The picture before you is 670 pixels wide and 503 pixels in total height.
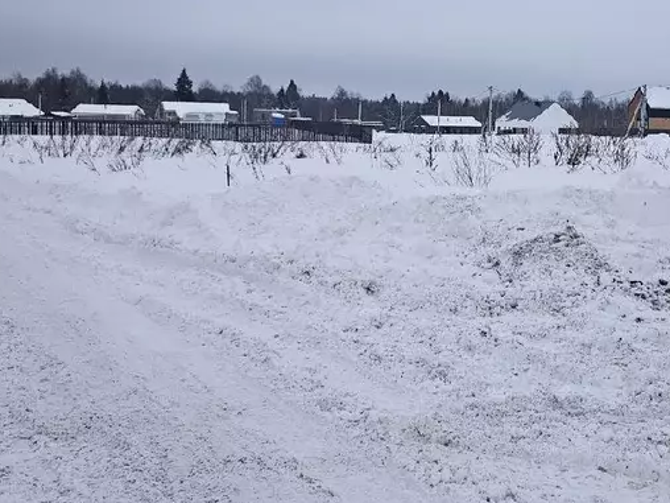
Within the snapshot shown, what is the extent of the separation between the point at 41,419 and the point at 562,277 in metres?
4.49

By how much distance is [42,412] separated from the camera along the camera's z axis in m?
4.96

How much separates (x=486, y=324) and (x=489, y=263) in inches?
60.1

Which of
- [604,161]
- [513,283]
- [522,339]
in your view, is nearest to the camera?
[522,339]

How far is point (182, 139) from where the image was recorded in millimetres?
29278

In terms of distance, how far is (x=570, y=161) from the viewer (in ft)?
39.8

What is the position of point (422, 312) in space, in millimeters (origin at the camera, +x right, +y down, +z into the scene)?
(831, 550, 6597)

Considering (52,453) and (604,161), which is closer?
(52,453)

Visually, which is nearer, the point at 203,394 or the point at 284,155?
the point at 203,394

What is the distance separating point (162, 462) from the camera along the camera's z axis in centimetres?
422

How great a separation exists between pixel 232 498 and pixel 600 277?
430 cm

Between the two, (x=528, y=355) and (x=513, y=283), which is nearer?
(x=528, y=355)

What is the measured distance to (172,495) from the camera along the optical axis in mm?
3893

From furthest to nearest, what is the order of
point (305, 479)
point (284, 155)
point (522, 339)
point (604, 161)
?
point (284, 155)
point (604, 161)
point (522, 339)
point (305, 479)

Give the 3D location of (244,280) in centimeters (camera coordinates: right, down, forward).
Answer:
(-91, 28, 797)

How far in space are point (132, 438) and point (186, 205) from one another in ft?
21.4

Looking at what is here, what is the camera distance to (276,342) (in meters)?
6.09

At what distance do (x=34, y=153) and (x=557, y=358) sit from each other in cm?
1996

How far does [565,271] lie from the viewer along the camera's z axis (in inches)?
273

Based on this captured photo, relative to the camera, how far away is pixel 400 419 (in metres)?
4.59

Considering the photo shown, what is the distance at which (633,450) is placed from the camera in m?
3.91

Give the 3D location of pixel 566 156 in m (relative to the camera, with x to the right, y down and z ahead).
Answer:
(4.48, -1.81, 13.06)

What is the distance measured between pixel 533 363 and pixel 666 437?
135 cm
